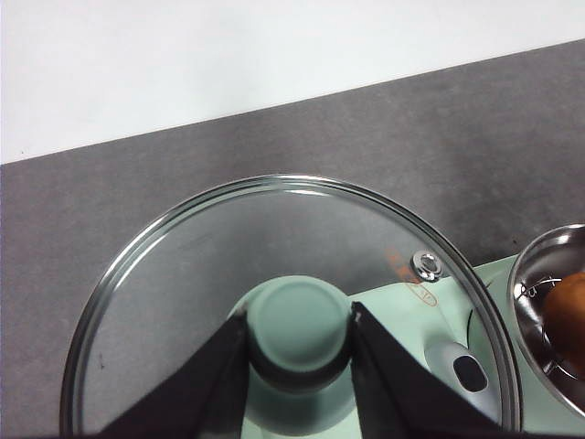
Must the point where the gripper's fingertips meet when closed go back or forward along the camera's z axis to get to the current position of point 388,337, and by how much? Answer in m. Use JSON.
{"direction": "back", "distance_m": 0.025}

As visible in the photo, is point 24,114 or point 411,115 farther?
point 411,115

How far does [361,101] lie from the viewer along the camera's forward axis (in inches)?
22.94

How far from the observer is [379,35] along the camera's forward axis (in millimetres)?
532

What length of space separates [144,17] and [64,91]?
0.422 feet

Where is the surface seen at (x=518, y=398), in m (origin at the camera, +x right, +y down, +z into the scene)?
(0.079, 0.064, 0.150)

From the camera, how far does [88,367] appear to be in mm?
151

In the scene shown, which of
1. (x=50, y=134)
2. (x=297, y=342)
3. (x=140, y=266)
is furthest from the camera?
(x=50, y=134)

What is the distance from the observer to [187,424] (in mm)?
72

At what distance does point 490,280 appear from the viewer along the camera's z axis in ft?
1.278

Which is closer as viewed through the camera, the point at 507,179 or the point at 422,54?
the point at 507,179

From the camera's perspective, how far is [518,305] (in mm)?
345

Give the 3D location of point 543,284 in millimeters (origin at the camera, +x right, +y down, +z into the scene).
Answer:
(208, 55, 356)

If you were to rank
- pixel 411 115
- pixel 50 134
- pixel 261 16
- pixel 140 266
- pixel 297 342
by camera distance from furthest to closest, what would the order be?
pixel 411 115, pixel 50 134, pixel 261 16, pixel 140 266, pixel 297 342

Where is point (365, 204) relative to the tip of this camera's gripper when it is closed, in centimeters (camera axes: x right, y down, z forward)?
(2.8, -3.7, 6.3)

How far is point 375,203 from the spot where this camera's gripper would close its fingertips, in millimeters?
79

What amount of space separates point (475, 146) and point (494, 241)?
0.139m

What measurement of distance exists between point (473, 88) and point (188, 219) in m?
0.545

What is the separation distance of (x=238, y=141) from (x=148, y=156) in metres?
0.116

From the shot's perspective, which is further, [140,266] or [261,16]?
[261,16]

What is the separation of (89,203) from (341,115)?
340 mm

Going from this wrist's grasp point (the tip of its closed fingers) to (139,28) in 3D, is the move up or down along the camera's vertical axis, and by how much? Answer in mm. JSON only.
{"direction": "up", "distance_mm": 227}

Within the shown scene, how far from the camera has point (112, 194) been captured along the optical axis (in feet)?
1.655

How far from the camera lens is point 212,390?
8.1cm

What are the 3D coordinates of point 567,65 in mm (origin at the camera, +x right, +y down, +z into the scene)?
(400, -231, 622)

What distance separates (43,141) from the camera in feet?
1.690

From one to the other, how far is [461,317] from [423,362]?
2.51 inches
